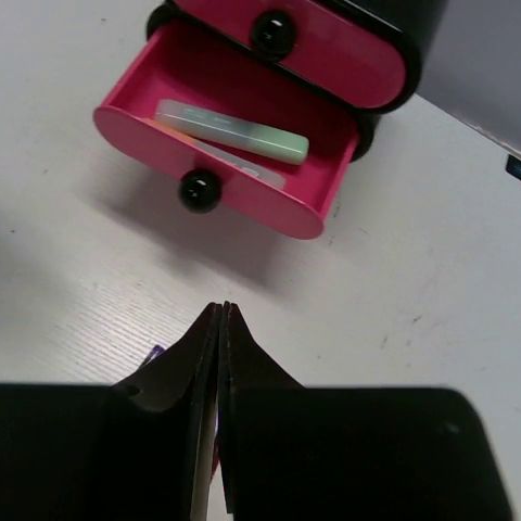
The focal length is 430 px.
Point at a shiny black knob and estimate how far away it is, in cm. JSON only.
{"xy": [200, 191], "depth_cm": 28.5}
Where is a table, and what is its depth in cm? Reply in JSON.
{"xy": [55, 315], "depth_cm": 31.6}
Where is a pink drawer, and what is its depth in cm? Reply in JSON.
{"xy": [262, 206], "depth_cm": 30.0}
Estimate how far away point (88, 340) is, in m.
0.31
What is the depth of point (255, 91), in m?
0.34
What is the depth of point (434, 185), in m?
0.47
